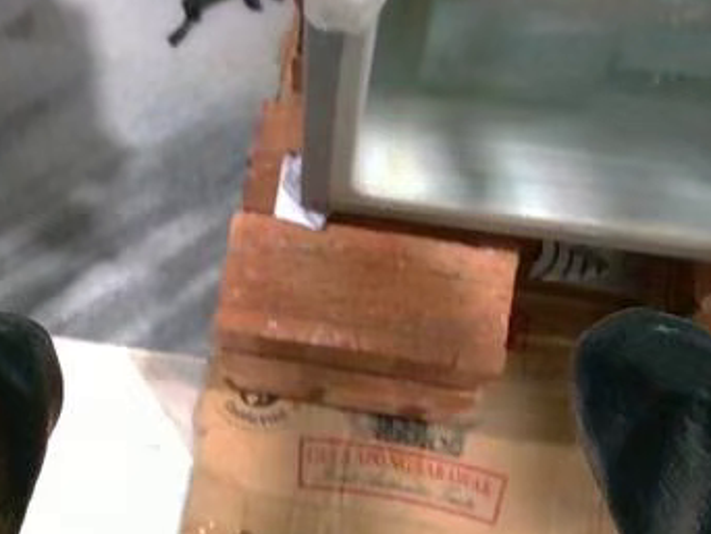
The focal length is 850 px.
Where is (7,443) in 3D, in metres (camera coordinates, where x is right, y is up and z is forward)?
(-0.035, -0.018, 0.081)

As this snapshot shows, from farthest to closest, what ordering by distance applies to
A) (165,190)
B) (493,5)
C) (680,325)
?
(165,190)
(493,5)
(680,325)

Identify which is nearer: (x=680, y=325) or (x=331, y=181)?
(x=680, y=325)

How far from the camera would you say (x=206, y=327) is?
0.767 metres

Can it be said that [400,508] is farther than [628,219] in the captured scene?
Yes

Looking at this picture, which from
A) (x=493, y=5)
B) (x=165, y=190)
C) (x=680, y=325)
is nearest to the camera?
(x=680, y=325)

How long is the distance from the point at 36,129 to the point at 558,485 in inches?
23.62

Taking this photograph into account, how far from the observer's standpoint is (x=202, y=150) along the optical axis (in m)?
0.832

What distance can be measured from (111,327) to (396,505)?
0.303 m

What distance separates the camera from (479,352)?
0.582 metres

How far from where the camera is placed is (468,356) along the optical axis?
58.1 cm

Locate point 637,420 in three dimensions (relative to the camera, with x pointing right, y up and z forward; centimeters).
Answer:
(2.8, -1.6, 8.8)

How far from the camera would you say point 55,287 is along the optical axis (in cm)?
77.5

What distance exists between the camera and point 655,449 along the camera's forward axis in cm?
8.4

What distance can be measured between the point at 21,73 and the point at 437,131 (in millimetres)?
498

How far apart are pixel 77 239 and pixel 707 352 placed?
76.7cm

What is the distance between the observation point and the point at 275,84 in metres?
0.863

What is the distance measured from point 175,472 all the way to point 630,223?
0.419m

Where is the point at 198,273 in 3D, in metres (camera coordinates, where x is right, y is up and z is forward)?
(-0.149, -0.006, 0.787)

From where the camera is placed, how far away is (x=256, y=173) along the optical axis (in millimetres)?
611

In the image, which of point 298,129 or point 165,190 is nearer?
point 298,129

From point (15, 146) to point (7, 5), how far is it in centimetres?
16.8

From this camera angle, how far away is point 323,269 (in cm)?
59.5
